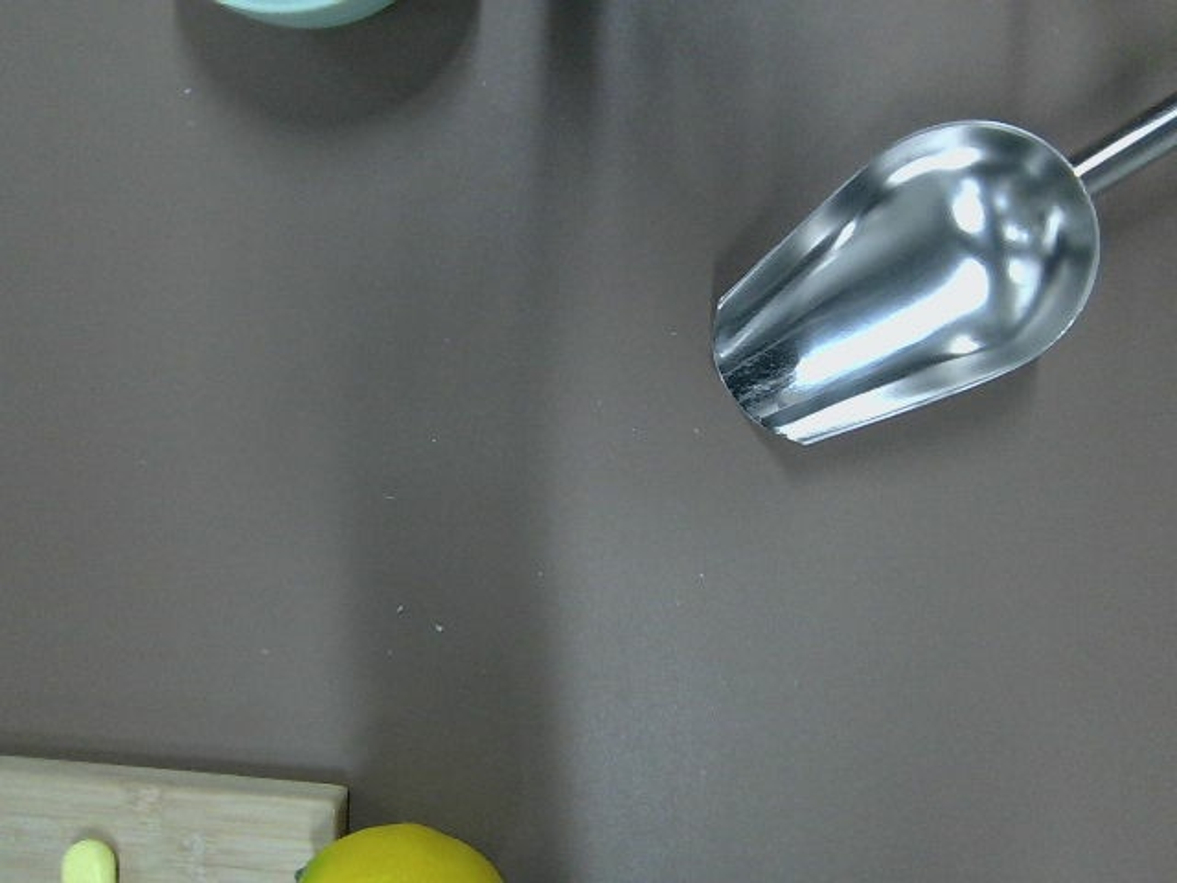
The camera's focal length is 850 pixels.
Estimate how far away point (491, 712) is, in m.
0.381
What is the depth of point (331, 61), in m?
0.375
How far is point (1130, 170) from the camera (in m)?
0.326
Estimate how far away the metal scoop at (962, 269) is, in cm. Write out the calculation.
Actual size ≈ 10.0 cm
Endpoints: (908, 138), (1005, 372)
Apparent size = sqrt((1005 - 908)^2 + (372 - 138)^2) = 253 px
Depth = focal length * actual size / apparent size = 850 * 10.0 / 253 = 33.6 cm
